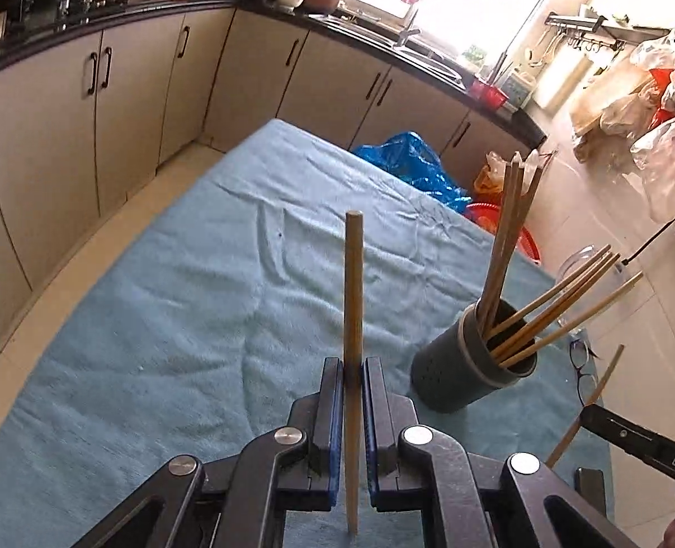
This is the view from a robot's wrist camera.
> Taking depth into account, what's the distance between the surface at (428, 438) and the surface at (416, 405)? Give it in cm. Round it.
approx. 25 centimeters
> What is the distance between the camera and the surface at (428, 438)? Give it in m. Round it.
approx. 0.08 meters
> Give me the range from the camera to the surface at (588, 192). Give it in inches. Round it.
approx. 33 inches
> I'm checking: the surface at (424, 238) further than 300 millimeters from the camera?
yes
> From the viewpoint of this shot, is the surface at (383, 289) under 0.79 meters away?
yes
